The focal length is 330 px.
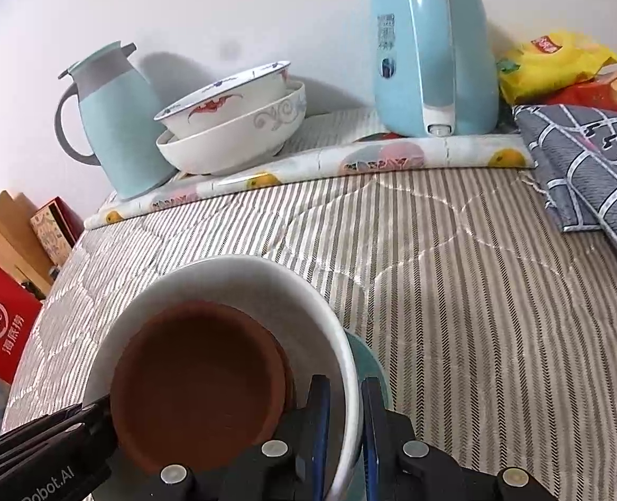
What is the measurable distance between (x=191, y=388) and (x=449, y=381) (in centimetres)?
13.7

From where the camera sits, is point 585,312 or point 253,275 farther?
point 585,312

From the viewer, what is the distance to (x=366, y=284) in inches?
8.93

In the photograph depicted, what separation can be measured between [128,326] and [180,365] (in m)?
0.04

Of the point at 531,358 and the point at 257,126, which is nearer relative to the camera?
the point at 531,358

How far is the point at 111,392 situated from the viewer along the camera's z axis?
103mm

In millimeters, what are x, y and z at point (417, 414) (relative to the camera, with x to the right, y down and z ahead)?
(60, 89, 155)

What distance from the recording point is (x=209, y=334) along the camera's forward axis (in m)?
0.12

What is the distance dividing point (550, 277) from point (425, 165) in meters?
0.15

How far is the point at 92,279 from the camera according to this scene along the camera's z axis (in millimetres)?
352

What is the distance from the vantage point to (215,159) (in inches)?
13.14

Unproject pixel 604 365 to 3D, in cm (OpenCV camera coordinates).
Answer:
(18.3, 6.4, 13.0)

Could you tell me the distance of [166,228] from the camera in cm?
36.2

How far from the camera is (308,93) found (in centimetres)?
45.3

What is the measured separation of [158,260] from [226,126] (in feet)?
0.51

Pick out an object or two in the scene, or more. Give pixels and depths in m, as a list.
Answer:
- striped cover [497, 313]: 0.180 m
- white bowl [233, 281]: 0.134 m
- fruit-print mat [392, 159]: 0.292 m
- teal jug [117, 122]: 0.372 m
- blue kettle [429, 48]: 0.208 m

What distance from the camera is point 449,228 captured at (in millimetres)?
241

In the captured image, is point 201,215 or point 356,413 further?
point 201,215
